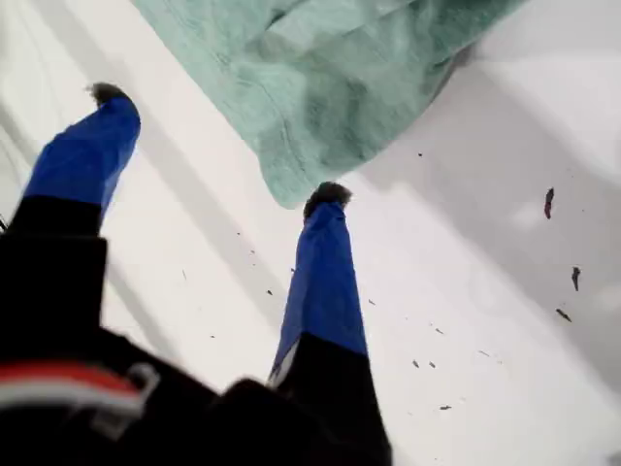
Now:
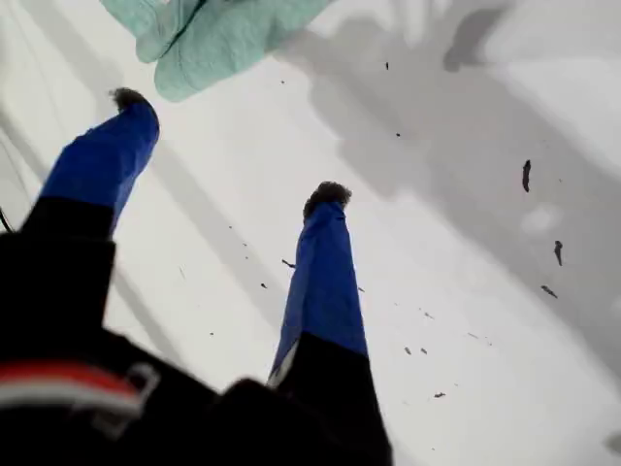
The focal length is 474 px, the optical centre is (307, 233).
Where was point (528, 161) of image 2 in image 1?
[551, 189]
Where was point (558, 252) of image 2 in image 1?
[575, 278]
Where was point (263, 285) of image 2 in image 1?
[269, 292]
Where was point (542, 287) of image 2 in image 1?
[557, 311]
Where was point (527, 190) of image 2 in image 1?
[548, 217]
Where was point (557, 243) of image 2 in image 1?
[575, 269]
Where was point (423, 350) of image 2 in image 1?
[431, 364]
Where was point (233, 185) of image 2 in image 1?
[243, 193]
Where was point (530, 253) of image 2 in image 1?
[546, 278]
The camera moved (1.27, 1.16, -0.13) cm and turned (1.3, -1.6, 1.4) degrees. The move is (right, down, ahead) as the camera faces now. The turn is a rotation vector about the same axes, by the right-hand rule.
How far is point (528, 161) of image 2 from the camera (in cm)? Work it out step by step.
Same point in image 1: (551, 189)
Lens distortion: small
With the camera's turn undone = (551, 189) rotated by (-1.3, 1.6, -1.4) degrees = (566, 193)
Disparity in x = 566 − 528 = 38 px
Pixels from centre = 566 − 307 = 259 px
Depth = (focal length × move right − pixels from centre × move ahead) ÷ disparity = (474 × 1.27 − 259 × (-0.13)) ÷ 38 = (601.98 − (-33.67)) ÷ 38 = 635.65 ÷ 38 = 16.7 cm
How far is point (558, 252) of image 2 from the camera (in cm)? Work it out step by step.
Same point in image 1: (575, 278)
Lens distortion: small
With the camera's turn undone = (575, 278) rotated by (-1.3, 1.6, -1.4) degrees = (595, 283)
Disparity in x = 595 − 558 = 37 px
Pixels from centre = 595 − 307 = 288 px
Depth = (focal length × move right − pixels from centre × move ahead) ÷ disparity = (474 × 1.27 − 288 × (-0.13)) ÷ 37 = (601.98 − (-37.44)) ÷ 37 = 639.42 ÷ 37 = 17.3 cm
